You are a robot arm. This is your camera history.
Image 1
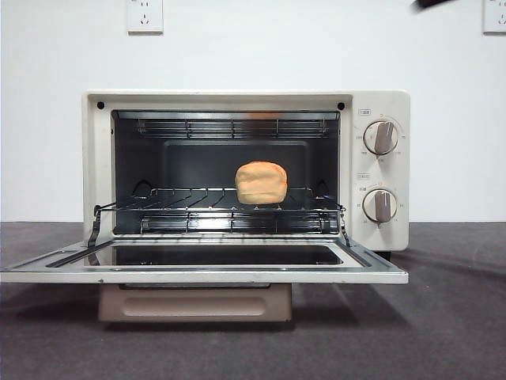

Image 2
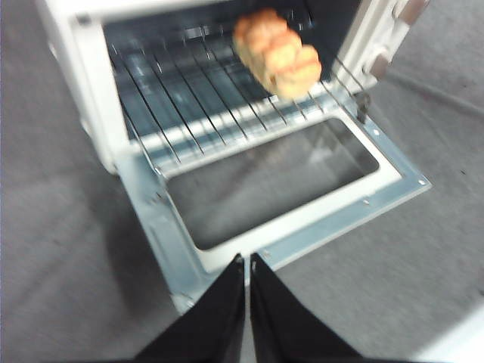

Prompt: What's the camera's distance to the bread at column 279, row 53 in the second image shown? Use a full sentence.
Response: From the lens, the bread at column 279, row 53 in the second image shown is about 33.3 cm away.

